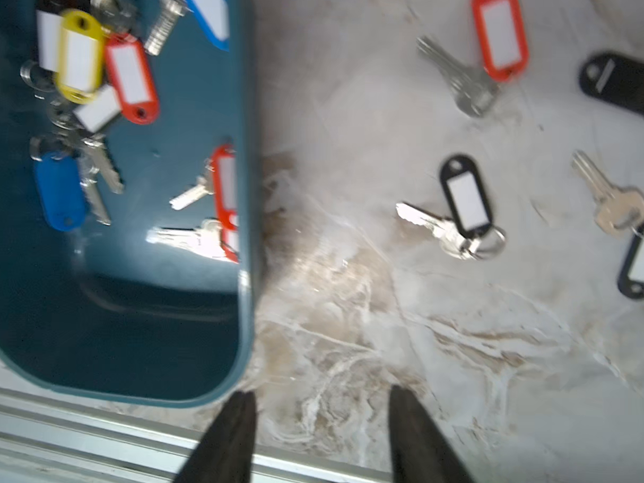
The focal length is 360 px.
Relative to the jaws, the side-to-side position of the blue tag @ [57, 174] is 17.0 cm to the left.
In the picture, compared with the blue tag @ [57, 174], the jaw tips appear lower.
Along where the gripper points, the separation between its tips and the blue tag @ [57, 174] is 14.6 cm.
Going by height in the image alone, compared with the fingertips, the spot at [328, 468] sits lower.
